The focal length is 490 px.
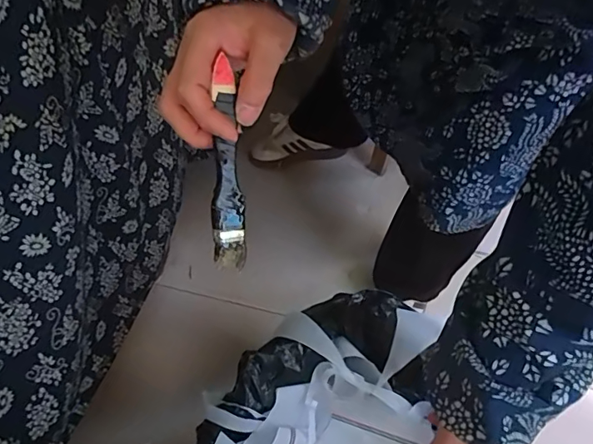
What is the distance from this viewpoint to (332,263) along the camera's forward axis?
1.114m

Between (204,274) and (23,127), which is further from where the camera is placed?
(204,274)

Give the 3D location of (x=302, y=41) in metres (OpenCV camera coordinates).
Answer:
(0.004, -0.129, 0.362)

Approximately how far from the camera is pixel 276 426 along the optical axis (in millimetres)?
553

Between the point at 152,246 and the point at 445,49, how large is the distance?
569 mm

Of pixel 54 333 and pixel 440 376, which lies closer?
pixel 440 376

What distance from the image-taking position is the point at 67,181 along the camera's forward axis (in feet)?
1.823

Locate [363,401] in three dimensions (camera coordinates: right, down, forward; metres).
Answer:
(0.084, 0.225, 0.594)

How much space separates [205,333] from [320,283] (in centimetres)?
27.9

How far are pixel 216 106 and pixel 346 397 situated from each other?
1.364ft

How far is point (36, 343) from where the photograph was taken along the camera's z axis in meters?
0.575

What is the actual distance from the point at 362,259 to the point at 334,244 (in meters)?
0.079

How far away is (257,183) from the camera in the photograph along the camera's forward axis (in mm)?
1146

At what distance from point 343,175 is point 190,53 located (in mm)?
938

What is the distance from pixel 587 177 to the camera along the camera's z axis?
292 mm

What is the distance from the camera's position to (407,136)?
67.4 cm

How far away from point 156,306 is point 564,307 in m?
0.845

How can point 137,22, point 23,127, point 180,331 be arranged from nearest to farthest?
point 23,127
point 137,22
point 180,331

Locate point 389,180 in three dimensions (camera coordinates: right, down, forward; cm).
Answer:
(22.4, -9.6, 118.6)

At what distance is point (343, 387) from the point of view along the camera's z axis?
1.969 feet

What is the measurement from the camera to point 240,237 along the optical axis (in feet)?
1.146

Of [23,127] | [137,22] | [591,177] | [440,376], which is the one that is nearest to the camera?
[591,177]

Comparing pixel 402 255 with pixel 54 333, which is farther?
pixel 402 255
